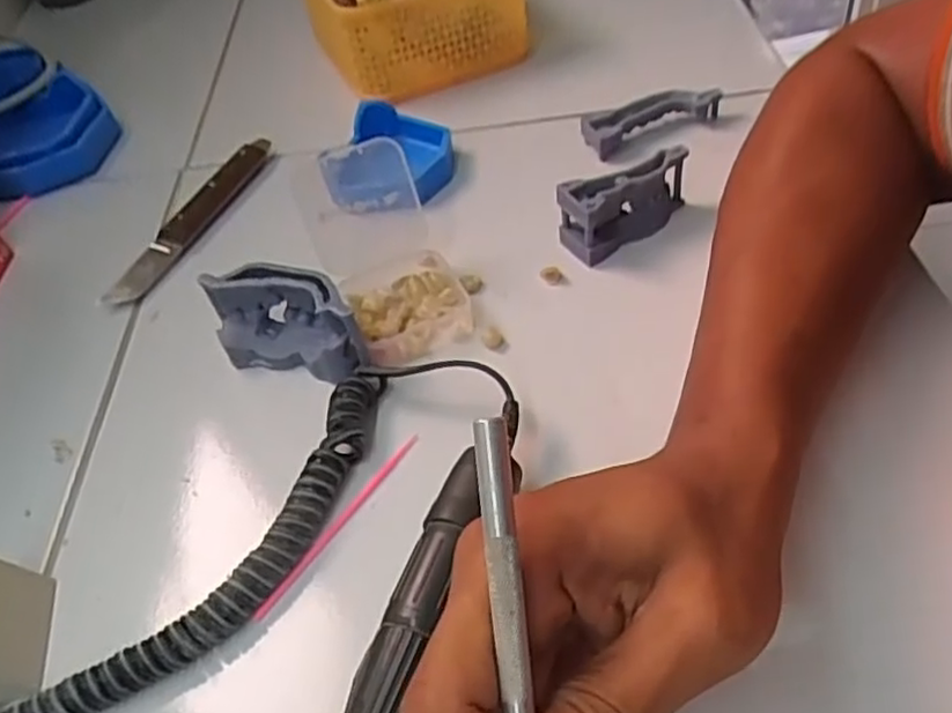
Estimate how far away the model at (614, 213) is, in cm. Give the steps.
Edges: (558, 231), (681, 190)
Actual size: about 6.9 cm
Size in the image = sqrt((681 - 558)^2 + (231 - 190)^2) = 130 px
Focal length: about 760 px
Depth = focal length * actual size / size in the image = 760 * 6.9 / 130 = 40.3 cm
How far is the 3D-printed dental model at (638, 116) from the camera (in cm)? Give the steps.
Edges: (584, 140), (722, 96)
Actual size: about 9.0 cm
Size in the image = sqrt((722 - 584)^2 + (140 - 96)^2) = 145 px
Depth = focal length * actual size / size in the image = 760 * 9.0 / 145 = 47.2 cm
